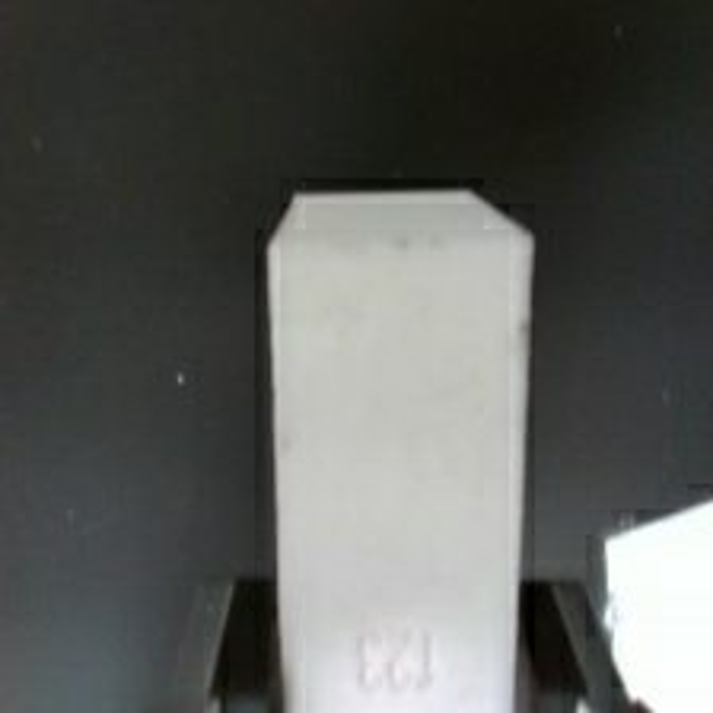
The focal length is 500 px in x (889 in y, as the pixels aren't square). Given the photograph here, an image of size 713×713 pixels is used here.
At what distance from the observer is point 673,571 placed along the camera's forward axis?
0.131 metres

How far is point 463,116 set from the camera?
11.3 cm

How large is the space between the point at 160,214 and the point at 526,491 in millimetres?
95

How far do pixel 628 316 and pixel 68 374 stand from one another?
13.3cm

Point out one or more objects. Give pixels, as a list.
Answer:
- leg (399, 415)

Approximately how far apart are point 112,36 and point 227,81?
2.5 cm

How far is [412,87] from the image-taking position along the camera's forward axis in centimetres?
11.2

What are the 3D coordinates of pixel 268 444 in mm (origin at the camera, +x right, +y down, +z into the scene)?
(-23, 13, 123)

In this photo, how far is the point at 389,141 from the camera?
11.3 cm

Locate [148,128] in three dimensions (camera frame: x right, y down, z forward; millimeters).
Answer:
(-47, -28, 112)

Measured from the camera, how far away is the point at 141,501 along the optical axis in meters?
0.124

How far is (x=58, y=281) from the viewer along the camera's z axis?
11.6cm

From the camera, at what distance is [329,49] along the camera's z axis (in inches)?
4.35

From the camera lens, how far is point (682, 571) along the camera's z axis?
0.429 ft

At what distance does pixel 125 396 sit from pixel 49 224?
0.027 metres
